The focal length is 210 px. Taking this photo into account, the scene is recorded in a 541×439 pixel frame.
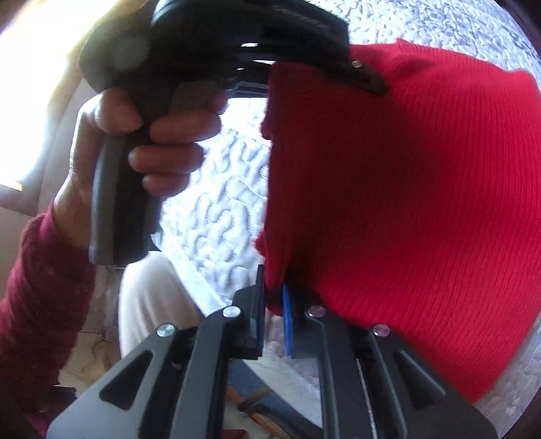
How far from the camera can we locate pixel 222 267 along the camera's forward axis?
191mm

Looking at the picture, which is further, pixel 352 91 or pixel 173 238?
pixel 173 238

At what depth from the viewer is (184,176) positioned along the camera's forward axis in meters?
0.097

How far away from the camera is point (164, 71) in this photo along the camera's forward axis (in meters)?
0.065

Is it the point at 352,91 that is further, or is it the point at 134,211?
the point at 352,91

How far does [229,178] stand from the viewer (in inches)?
8.01

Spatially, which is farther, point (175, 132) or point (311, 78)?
point (311, 78)

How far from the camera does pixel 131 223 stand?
9.0cm

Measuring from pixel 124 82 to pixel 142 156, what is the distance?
0.039 m

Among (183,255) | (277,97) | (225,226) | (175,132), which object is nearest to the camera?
(175,132)

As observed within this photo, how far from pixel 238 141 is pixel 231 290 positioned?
150 millimetres

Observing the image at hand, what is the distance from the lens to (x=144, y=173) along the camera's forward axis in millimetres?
86

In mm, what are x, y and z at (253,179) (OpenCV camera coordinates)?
(-15, -36, 189)

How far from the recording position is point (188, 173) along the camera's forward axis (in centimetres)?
9.8

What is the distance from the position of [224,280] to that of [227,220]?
5.6cm

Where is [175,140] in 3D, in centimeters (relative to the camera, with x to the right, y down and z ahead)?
(-4.3, -3.6, 8.4)

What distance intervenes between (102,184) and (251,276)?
132 mm

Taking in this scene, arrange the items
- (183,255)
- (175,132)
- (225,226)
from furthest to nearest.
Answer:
(183,255) > (225,226) > (175,132)

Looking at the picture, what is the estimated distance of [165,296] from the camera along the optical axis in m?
0.236

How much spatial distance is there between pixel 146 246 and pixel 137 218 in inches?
0.64

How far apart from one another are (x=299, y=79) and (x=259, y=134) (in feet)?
0.320

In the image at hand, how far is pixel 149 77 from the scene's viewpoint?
6.7cm

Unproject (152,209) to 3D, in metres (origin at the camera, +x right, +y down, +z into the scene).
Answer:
(-0.059, -0.005, 0.094)
